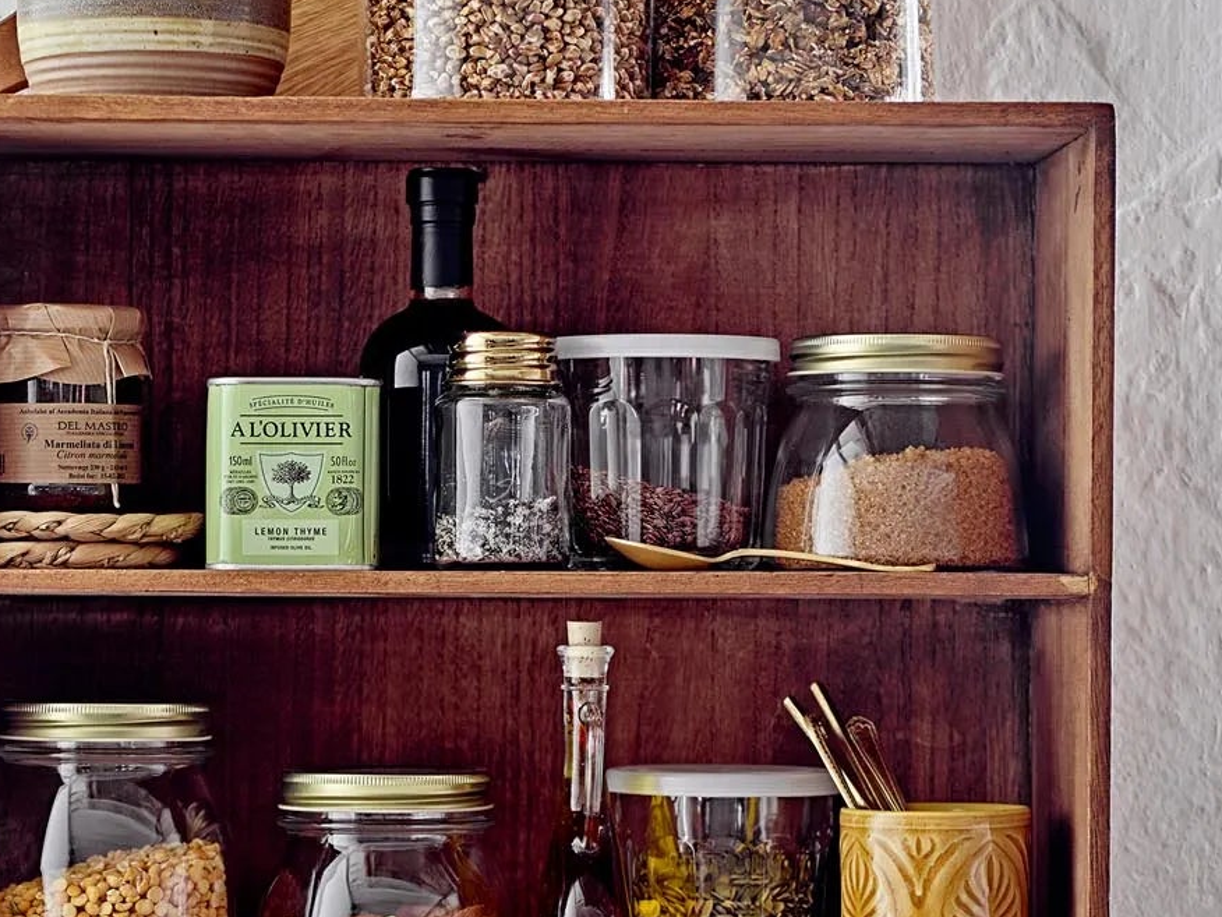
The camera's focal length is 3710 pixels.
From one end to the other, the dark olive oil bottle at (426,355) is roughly 0.2 metres.
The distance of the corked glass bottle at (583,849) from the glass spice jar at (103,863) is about 0.2 metres.
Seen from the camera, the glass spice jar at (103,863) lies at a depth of 1.6 metres.
